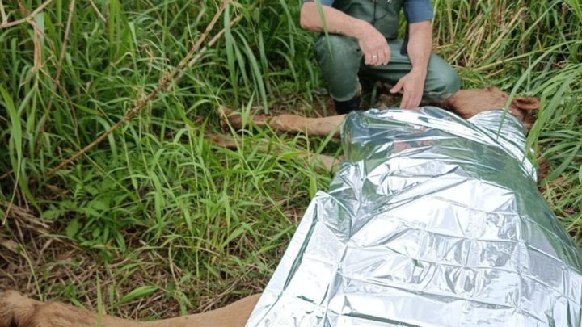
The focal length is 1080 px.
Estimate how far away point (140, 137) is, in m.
4.10
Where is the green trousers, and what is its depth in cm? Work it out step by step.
Location: (352, 68)
Opposite edges: (317, 58), (459, 82)
Size in pixels = √((459 − 317)² + (82 − 58)²) = 144 px
True size ≈ 62.0 cm
Distance from the camera = focal length × true size ÷ size in pixels = 1080 × 62.0 ÷ 144 = 465.0 cm
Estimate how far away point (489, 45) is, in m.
5.15
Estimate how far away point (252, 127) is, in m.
4.41
